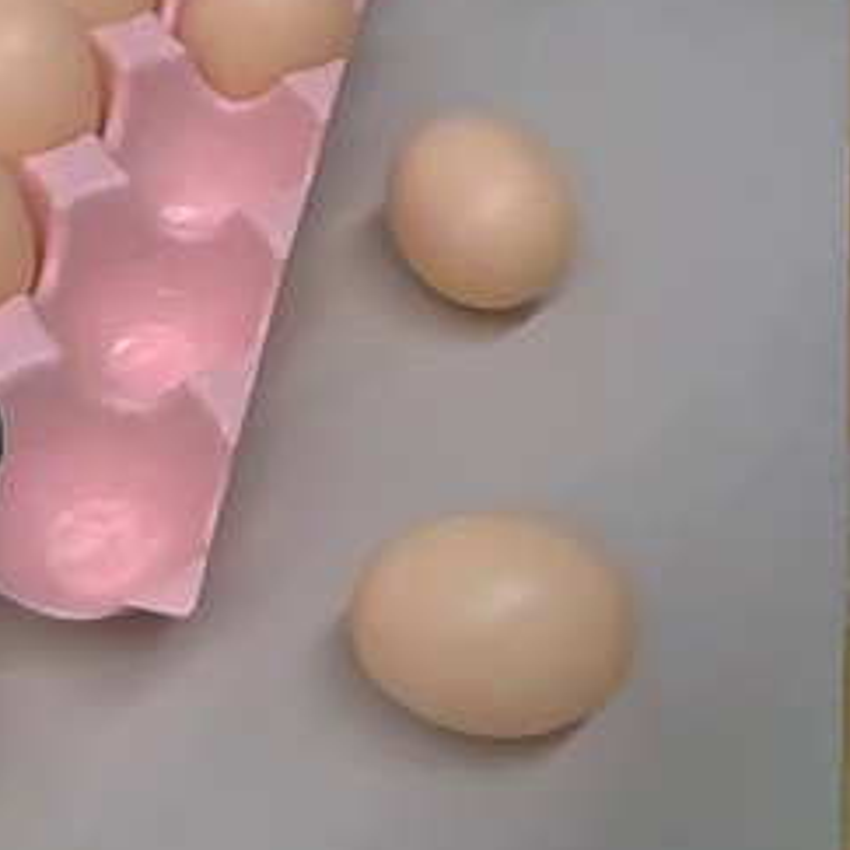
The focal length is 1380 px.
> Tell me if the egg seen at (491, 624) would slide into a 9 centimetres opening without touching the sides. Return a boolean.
True
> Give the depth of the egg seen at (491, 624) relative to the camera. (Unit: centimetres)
22.1 centimetres.
